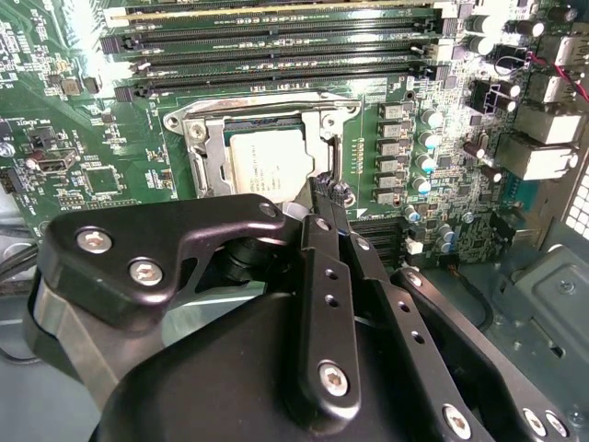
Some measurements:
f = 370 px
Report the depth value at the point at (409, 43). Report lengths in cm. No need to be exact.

18 centimeters.

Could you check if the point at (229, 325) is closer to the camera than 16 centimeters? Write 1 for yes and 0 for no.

1

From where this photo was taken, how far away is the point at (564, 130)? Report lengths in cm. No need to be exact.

I'd estimate 18 centimeters.

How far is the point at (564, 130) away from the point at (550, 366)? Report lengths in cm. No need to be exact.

About 12 centimeters apart.

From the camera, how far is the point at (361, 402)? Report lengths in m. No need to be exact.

Its depth is about 0.07 meters.

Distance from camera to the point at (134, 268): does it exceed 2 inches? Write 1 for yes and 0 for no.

1

